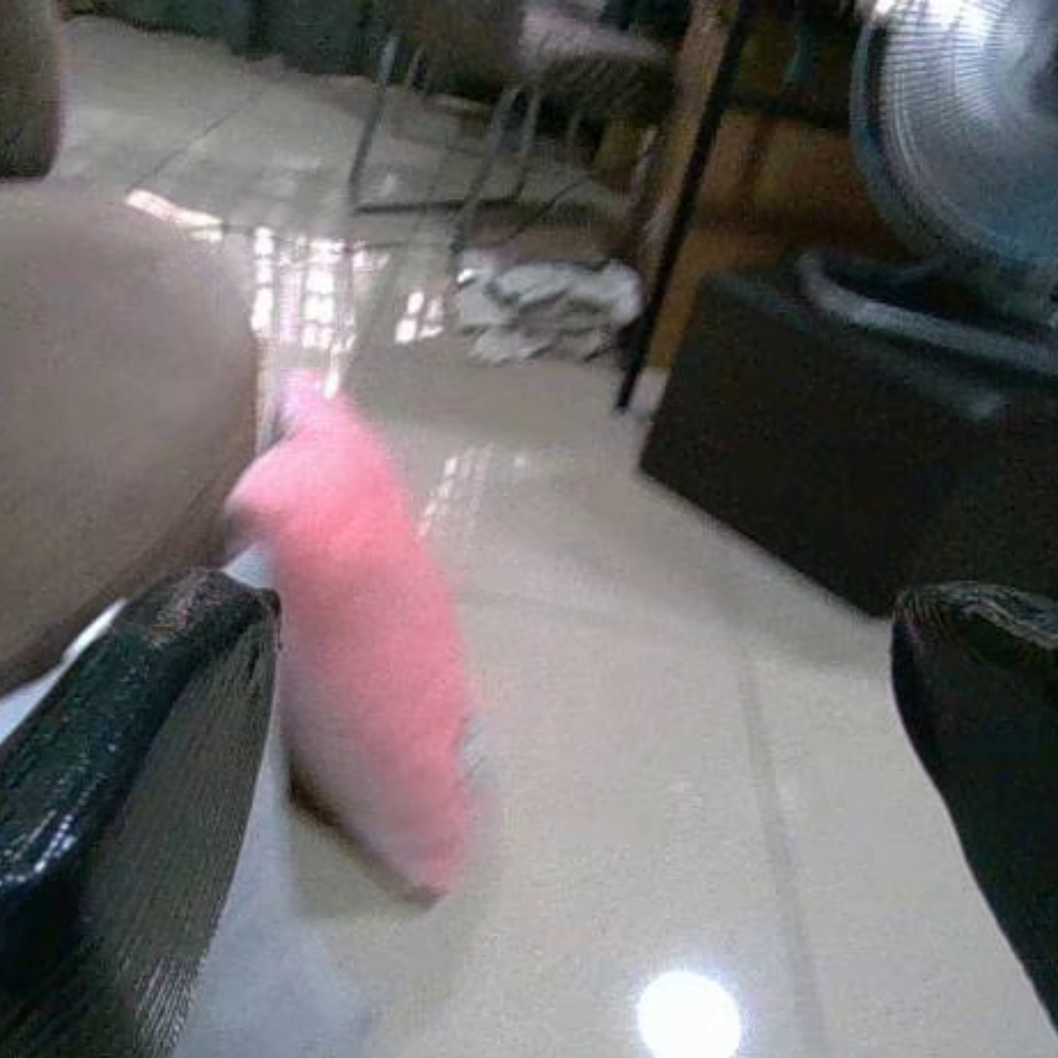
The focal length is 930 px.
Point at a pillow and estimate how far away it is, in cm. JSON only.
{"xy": [372, 687], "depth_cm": 62.0}
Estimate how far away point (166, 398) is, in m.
0.549
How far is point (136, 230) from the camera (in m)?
0.699
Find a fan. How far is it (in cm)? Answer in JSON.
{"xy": [1056, 148], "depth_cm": 91.3}
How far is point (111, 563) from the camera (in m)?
0.464
